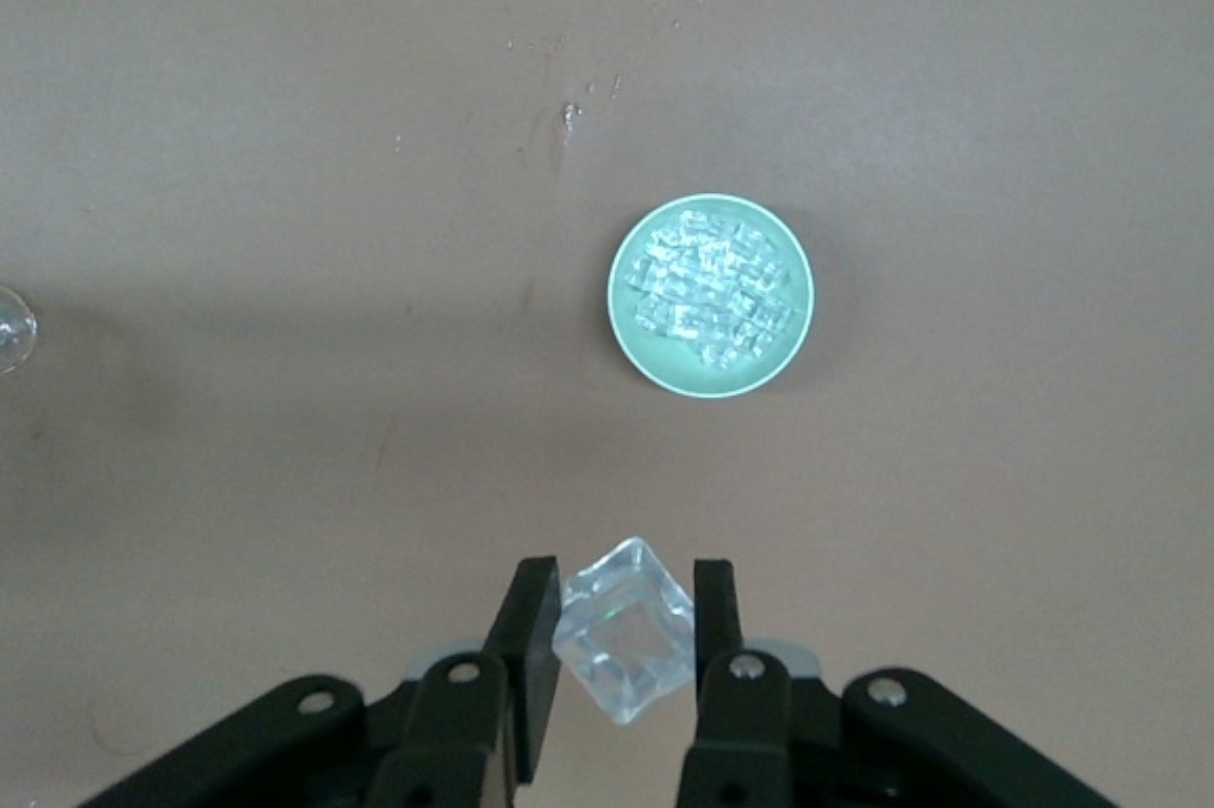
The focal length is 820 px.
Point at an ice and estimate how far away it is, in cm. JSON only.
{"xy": [623, 640], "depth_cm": 17.1}
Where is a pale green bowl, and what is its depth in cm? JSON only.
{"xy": [665, 360], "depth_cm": 56.6}
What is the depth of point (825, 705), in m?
0.114
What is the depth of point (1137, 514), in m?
0.596
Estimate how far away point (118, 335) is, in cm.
60.4
